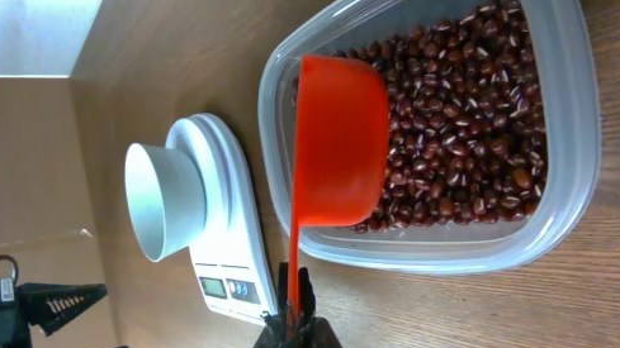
Measure the straight-line distance from the surface at (199, 157) to the surface at (611, 111). [millimetres] No need to be exact. Answer: roughly 328 millimetres
Measure the straight-line distance from the surface at (266, 206) to the surface at (197, 249). [millimetres] No need to be exact. Answer: roughly 140 millimetres
Measure the straight-line distance from the surface at (285, 55) to the surface at (545, 208). [millimetres] No need to be exact. Answer: roughly 142 millimetres
What's the depth of the surface at (37, 132) in this frame? [millimetres] No need to be exact. Answer: roughly 1053 millimetres
What's the distance from my viewpoint to the surface at (611, 111)? [millimetres] No need to be exact. Answer: roughly 170 millimetres
I'm trying to figure out if the surface at (545, 208) or the surface at (266, 206) is closer to the camera. Which? Answer: the surface at (545, 208)
Depth to the surface at (197, 249), please. [millimetres] No need to be exact. Answer: roughly 480 millimetres
